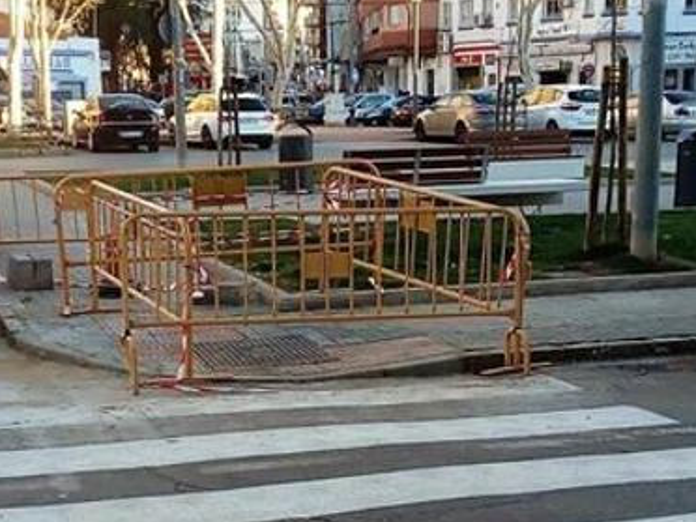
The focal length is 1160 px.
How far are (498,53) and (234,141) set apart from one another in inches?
1830

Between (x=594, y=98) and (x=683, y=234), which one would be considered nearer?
(x=683, y=234)

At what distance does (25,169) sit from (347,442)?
23640 millimetres

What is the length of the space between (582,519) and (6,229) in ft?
40.8

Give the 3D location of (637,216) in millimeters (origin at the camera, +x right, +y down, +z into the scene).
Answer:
(3035, -470, 12481)

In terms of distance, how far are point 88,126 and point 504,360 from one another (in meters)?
29.2

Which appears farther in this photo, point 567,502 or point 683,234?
point 683,234

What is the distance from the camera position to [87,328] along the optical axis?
31.3 feet

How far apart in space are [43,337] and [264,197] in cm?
1098

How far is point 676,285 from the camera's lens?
465 inches

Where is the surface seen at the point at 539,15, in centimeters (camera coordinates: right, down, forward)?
(1033, -1327, 6407)

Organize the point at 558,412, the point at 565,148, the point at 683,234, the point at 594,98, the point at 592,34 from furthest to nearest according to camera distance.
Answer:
the point at 592,34
the point at 594,98
the point at 565,148
the point at 683,234
the point at 558,412

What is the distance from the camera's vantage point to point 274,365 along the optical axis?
8.47 metres

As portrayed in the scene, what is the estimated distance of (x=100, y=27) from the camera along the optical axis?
251ft

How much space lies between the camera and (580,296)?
1127 cm

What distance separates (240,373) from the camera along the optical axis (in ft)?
26.9

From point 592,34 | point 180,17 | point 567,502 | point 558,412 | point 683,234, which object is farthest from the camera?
point 592,34

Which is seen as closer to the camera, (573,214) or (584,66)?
(573,214)

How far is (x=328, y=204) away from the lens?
11.9 meters

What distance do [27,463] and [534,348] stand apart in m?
4.26

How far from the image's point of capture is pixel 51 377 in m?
8.27

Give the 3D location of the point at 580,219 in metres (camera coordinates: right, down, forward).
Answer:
(3.18, -0.56, 16.20)

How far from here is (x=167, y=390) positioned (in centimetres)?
785
